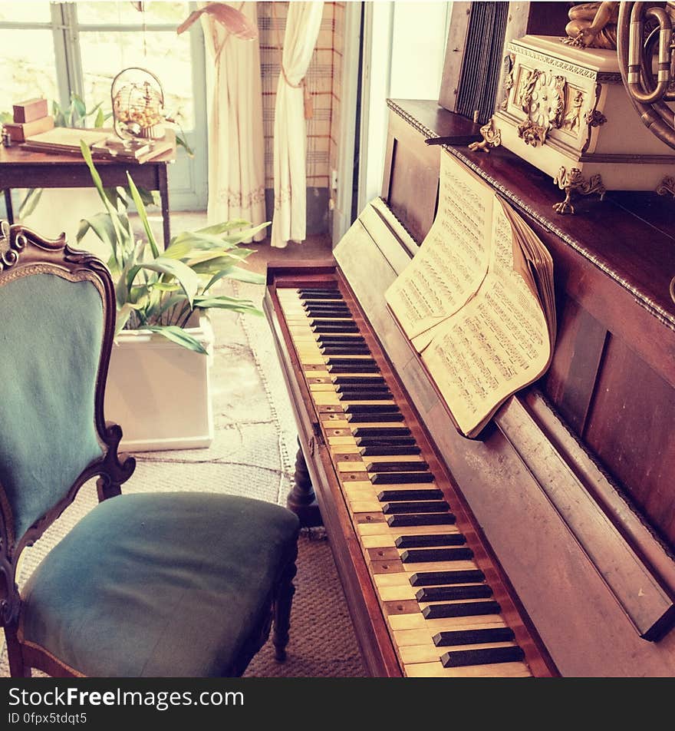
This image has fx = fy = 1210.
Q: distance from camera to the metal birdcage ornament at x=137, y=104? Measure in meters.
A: 3.971 m.
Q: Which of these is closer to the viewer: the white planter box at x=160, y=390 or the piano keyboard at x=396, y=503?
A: The piano keyboard.
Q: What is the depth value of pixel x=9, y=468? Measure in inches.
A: 81.1 in.
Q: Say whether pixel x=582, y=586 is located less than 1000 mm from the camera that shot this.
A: No.
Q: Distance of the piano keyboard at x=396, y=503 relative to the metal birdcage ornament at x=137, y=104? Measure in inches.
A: 92.2 in.
